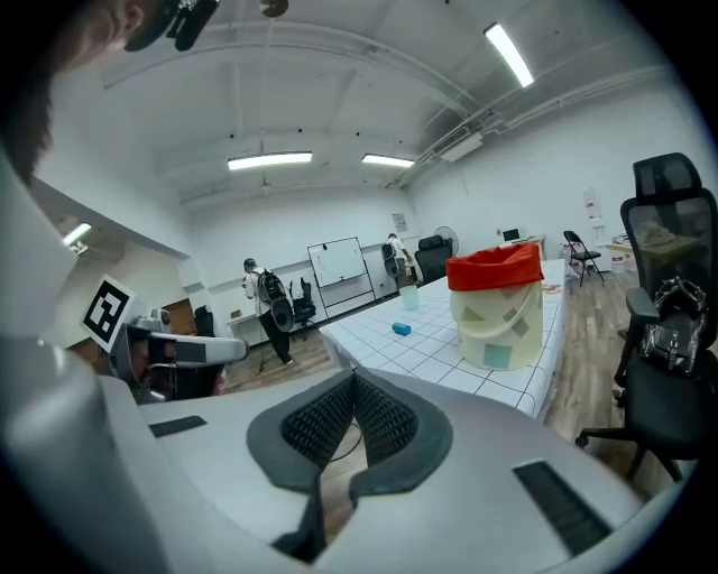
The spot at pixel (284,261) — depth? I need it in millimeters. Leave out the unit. 3464
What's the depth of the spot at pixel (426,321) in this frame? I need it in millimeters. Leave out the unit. 557
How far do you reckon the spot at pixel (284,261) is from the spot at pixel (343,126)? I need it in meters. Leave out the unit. 2.897
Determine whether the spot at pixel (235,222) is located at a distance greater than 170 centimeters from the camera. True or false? true
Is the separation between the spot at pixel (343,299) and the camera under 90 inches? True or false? false
